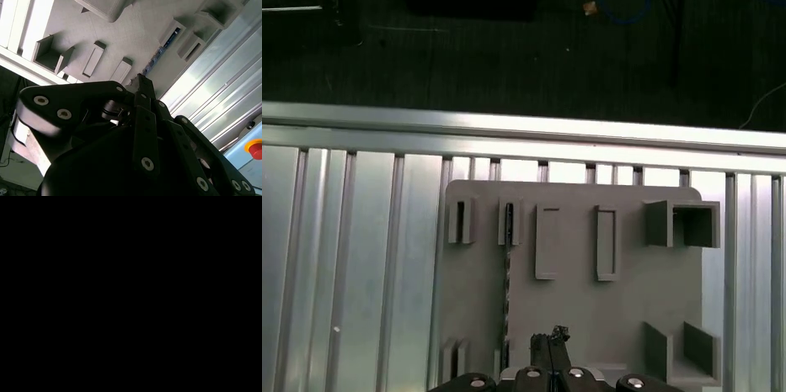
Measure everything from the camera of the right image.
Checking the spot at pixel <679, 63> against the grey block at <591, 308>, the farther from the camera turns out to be the spot at pixel <679, 63>.
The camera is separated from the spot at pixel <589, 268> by 26 cm.
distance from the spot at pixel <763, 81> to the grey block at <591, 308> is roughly 128 cm
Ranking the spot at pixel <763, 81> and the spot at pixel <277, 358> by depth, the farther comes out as the spot at pixel <763, 81>.
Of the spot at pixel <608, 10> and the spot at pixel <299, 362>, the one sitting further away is the spot at pixel <608, 10>.
